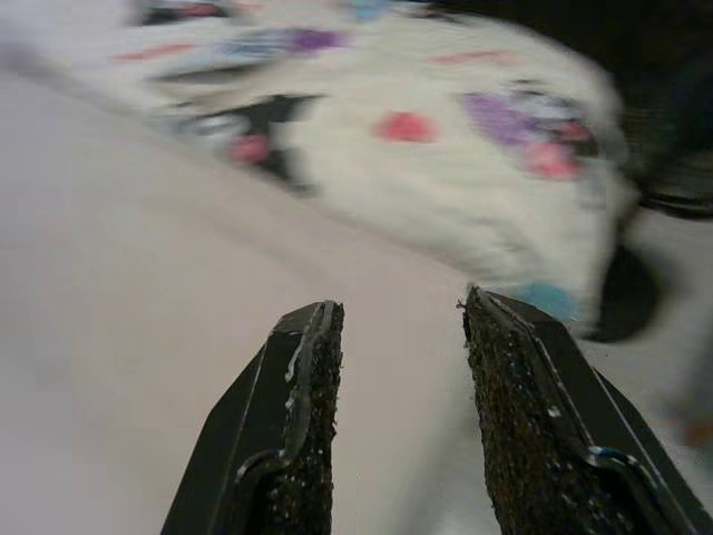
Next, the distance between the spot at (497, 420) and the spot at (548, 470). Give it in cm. 1.9 cm.
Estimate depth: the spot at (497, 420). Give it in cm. 8.3 cm.
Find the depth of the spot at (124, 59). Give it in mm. 767 mm.
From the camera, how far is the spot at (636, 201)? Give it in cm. 83.6 cm.
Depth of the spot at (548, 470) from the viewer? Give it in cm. 6.4 cm.
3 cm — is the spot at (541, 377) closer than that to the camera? Nope.
